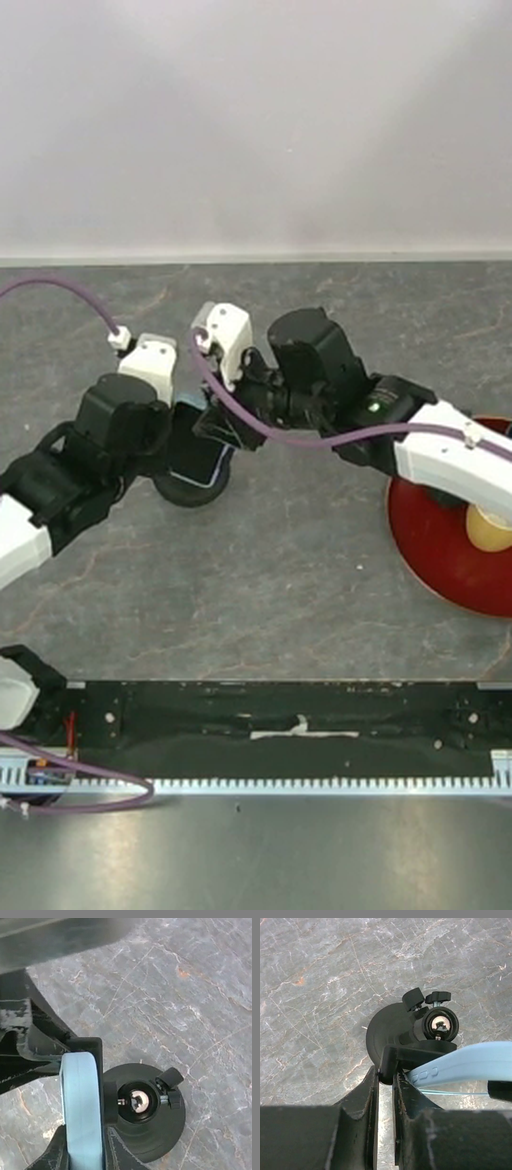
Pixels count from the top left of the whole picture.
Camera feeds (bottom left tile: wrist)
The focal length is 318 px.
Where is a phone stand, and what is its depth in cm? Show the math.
Pixel: (155, 1129)
Edges: (142, 1064), (148, 1162)
Size in the image = √((148 - 142)² + (1162 - 1064)²) = 98 px
Real size ≈ 11.1 cm
Distance = focal length × real size / size in the image = 318 × 11.1 / 98 = 36.0 cm
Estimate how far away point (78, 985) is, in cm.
42.2
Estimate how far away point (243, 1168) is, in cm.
34.5
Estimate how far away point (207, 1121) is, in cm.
36.2
